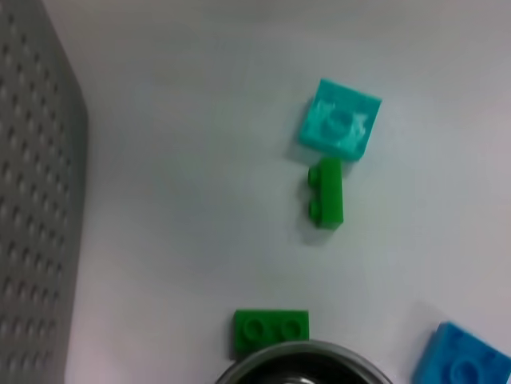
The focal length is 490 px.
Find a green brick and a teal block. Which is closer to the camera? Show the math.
Green brick: at (259, 328), depth ≈ 20.2 cm
Teal block: at (341, 116), depth ≈ 23.4 cm
Comparison: 20.2 < 23.4
Closer to the camera: green brick
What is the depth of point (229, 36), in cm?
25.2
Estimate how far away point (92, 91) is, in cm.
23.8
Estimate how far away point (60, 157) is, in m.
0.189
